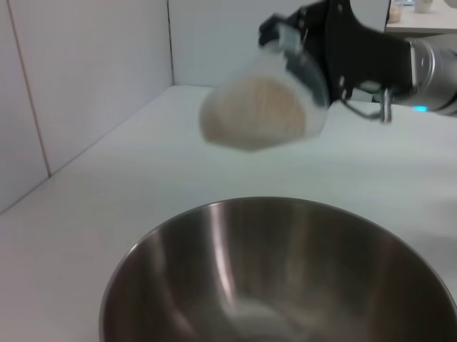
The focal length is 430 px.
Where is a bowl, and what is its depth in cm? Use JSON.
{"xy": [267, 270], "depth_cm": 41.4}
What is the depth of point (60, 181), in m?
0.573
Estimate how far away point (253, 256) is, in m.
0.418
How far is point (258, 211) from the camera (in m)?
0.426
